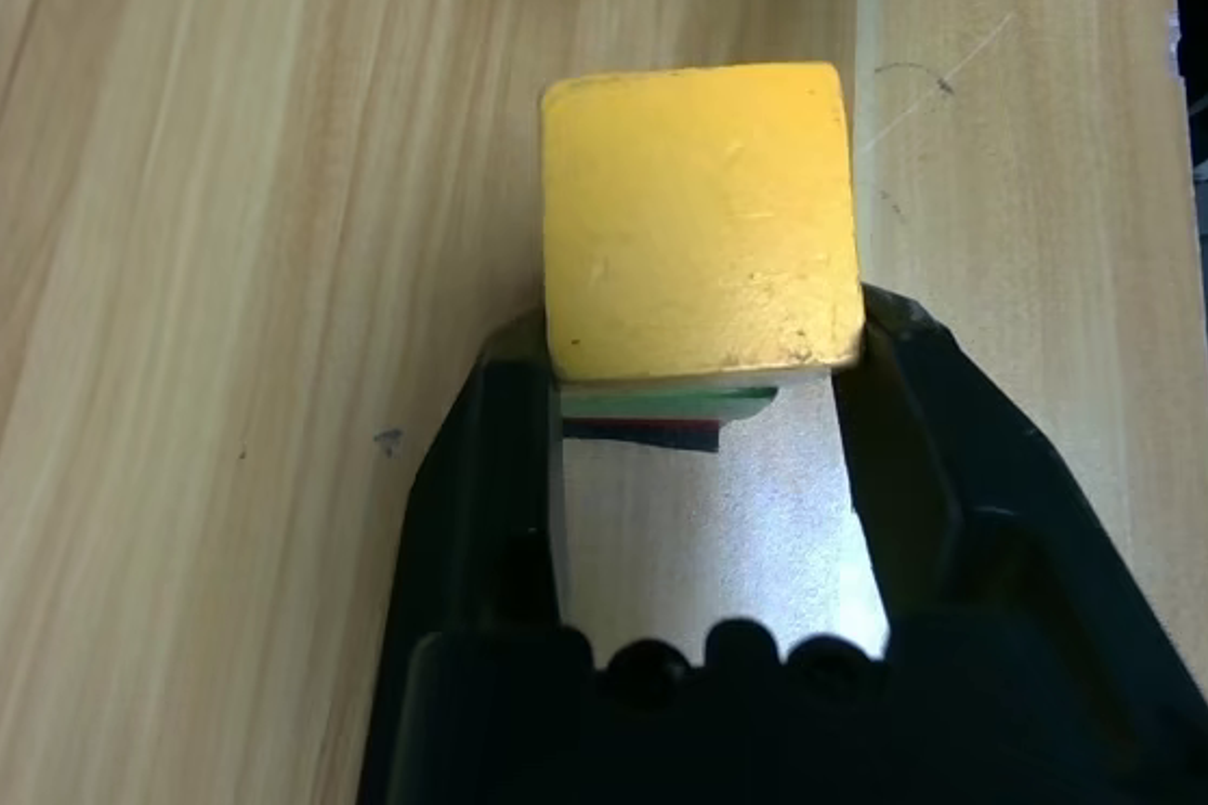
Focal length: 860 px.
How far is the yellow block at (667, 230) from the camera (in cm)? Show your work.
Actual size ≈ 3.9 cm
Endpoints: (543, 240), (852, 216)
Size in pixels = sqrt((852 - 543)^2 + (240 - 216)^2) = 310 px
Depth = focal length * actual size / size in pixels = 860 * 3.9 / 310 = 10.8 cm
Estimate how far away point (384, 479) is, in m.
0.22
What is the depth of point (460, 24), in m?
0.26
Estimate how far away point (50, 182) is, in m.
0.25
